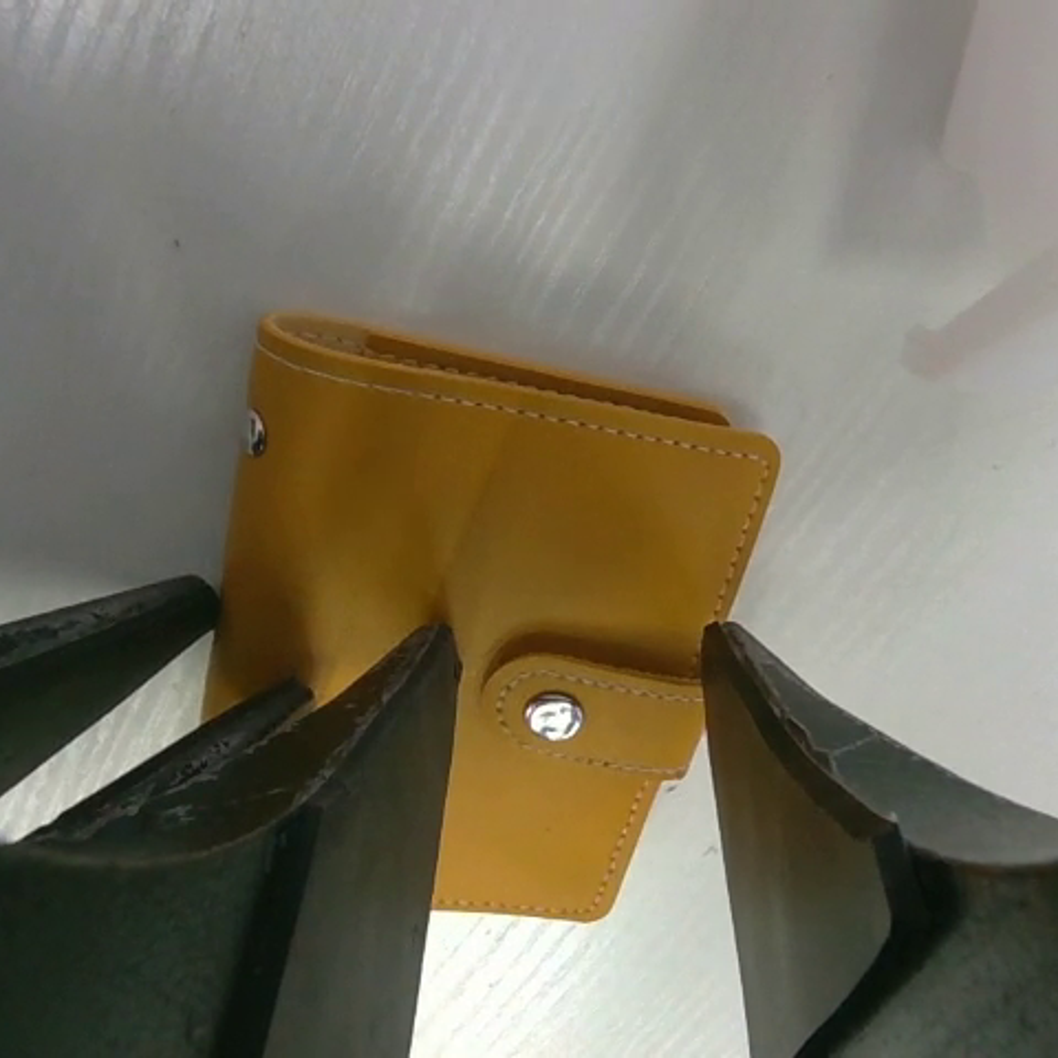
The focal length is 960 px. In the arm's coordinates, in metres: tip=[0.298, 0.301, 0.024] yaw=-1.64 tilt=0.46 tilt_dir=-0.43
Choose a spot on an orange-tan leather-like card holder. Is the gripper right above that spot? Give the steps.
Orange-tan leather-like card holder: at (503, 497)
Where the gripper would land: (571, 626)
Gap right in the picture ≈ -0.010 m
Gap up in the picture ≈ 0.023 m
Picture right, in the arm's axes = (cos(yaw), sin(yaw)) = (cos(-1.64), sin(-1.64)) = (-0.069, -0.998)
Picture up, in the arm's axes = (-sin(yaw), cos(yaw)) = (0.998, -0.069)
Move = gap right · picture right + gap up · picture up = -0.010 · (-0.069, -0.998) + 0.023 · (0.998, -0.069) = (0.024, 0.008) m
Target = tip + move = (0.298, 0.301) + (0.024, 0.008) = (0.322, 0.309) m
Distance to move = √(0.024² + 0.008²) = 0.025 m
Lined up (within 0.02 m)? 0.025 ≥ 0.02, so no
